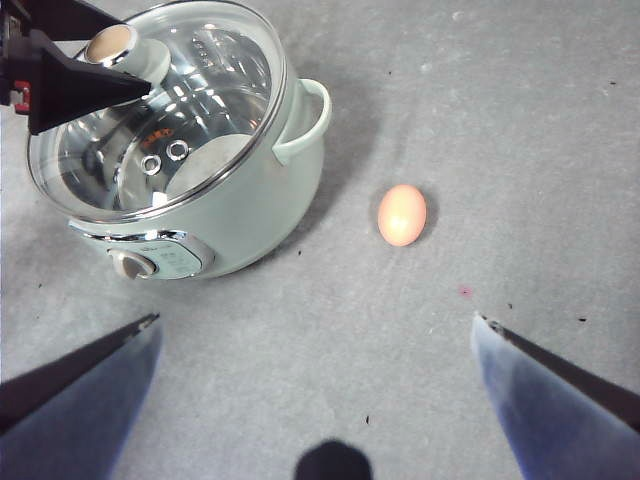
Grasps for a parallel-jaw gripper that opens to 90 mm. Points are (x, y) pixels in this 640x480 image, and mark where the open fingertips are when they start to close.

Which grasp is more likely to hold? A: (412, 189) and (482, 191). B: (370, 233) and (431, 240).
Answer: B

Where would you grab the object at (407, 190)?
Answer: [[369, 224], [437, 218]]

